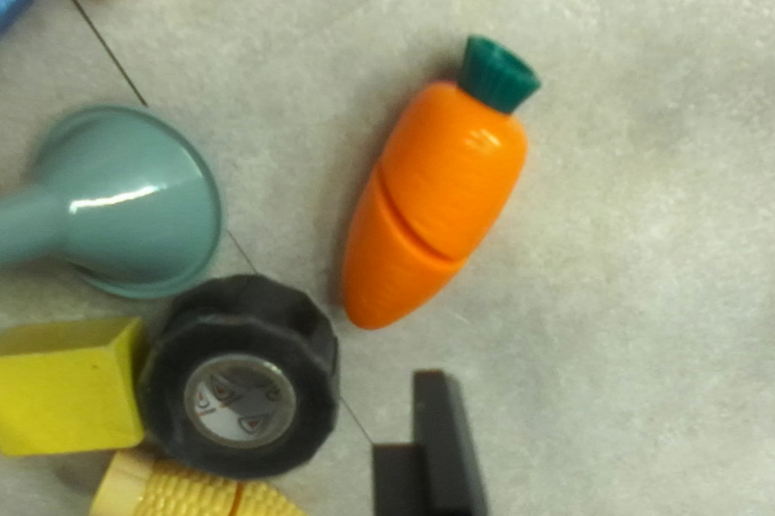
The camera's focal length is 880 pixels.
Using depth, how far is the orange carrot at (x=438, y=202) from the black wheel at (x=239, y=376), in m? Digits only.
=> 0.074
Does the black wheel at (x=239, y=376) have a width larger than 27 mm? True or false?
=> True.
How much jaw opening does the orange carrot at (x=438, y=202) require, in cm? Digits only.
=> 3.4
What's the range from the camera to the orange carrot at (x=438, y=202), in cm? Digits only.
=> 21.5
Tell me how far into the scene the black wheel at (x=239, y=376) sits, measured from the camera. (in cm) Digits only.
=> 24.4
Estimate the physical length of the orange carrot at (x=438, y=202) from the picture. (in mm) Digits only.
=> 80
